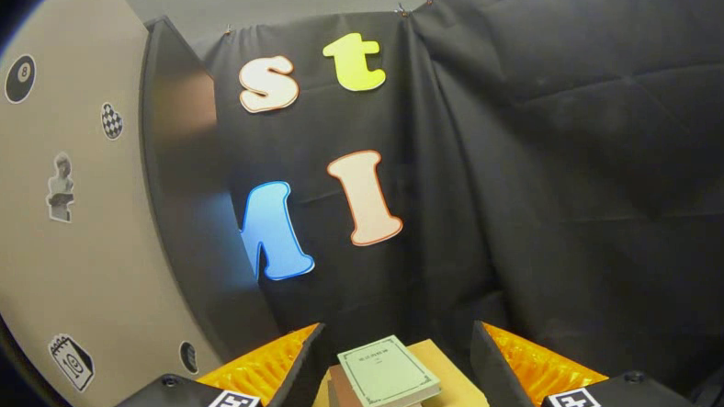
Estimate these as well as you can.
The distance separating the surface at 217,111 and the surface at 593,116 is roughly 938 millimeters.
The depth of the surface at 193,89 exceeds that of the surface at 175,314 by 163 millimeters.
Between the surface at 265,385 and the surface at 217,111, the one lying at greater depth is the surface at 217,111.
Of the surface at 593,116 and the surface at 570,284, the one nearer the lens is the surface at 593,116.
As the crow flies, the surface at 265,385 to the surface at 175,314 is 255 millimeters.
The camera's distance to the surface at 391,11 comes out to 907 millimeters.
